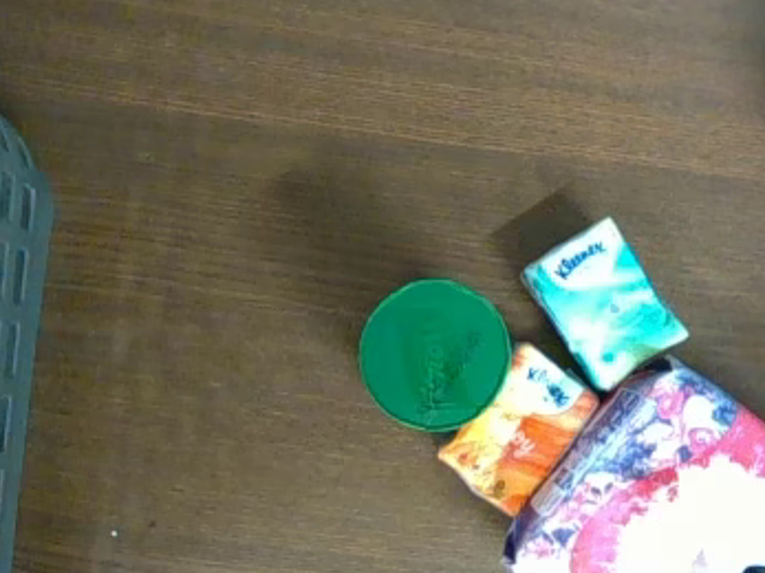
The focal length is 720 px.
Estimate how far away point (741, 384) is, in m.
0.387
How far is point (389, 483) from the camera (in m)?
0.392
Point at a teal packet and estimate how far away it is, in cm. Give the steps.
Position in the image: (587, 280)
Opposite edges: (564, 245), (642, 362)
Size in pixels = sqrt((642 - 564)**2 + (362 - 245)**2) = 141 px
True size ~ 7.1 cm
Depth = focal length * true size / size in pixels = 720 * 7.1 / 141 = 36.3 cm
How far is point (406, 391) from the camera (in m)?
0.310
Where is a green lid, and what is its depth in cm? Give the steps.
Position in the image: (435, 344)
Opposite edges: (369, 322), (499, 387)
Size in pixels = sqrt((499 - 369)**2 + (387 - 322)**2) = 145 px
True size ~ 6.3 cm
Depth = focal length * true size / size in pixels = 720 * 6.3 / 145 = 31.3 cm
